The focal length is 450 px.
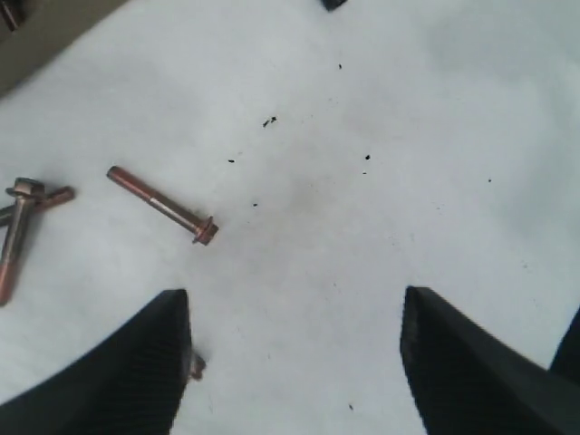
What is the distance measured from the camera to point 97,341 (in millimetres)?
279

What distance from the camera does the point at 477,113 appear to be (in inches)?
14.73

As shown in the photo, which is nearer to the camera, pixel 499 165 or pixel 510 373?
pixel 510 373

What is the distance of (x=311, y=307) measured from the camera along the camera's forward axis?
0.323 meters

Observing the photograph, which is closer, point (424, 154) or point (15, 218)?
point (15, 218)

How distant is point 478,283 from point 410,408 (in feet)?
0.371

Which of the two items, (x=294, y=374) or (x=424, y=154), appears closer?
(x=294, y=374)

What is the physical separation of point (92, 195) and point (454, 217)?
27.0cm

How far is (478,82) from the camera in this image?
376 mm

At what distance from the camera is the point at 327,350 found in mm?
326

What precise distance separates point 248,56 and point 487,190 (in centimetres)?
22.2

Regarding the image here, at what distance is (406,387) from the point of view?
344 mm

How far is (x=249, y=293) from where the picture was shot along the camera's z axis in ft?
1.016

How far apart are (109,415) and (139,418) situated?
0.050 ft

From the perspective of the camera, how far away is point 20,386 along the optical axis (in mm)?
265

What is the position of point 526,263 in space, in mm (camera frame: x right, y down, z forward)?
(200, 55, 384)

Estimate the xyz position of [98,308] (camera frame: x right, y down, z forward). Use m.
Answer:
(-0.119, 0.069, 0.280)

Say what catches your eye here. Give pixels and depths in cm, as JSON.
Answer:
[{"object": "bolt", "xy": [163, 207], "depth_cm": 28.6}]
